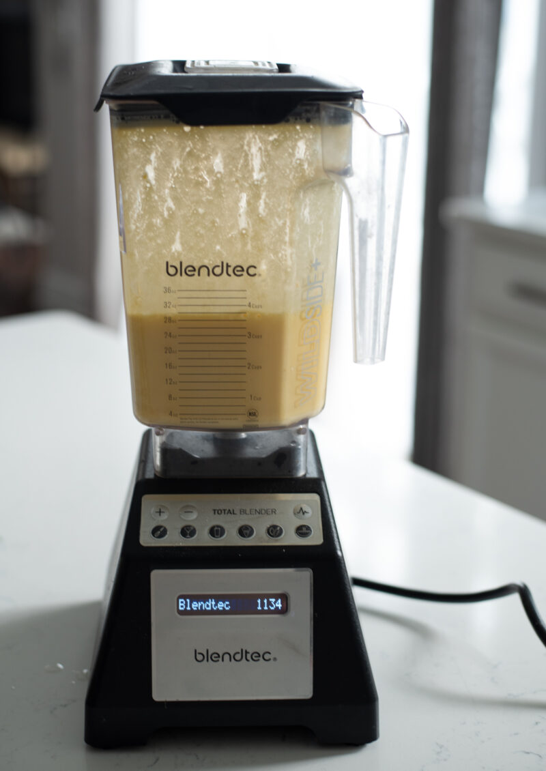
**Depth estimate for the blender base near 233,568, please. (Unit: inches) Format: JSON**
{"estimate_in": 30.9}

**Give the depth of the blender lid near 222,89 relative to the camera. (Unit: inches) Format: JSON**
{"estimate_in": 29.6}

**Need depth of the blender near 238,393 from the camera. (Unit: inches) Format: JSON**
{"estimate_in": 32.1}

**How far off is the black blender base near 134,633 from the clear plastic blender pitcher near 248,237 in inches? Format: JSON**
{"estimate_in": 9.5}

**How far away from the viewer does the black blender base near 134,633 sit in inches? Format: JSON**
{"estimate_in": 31.0}

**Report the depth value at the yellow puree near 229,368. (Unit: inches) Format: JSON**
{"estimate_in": 31.8}

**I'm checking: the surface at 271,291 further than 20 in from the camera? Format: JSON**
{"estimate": true}

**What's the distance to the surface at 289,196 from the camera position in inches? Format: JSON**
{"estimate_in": 30.9}

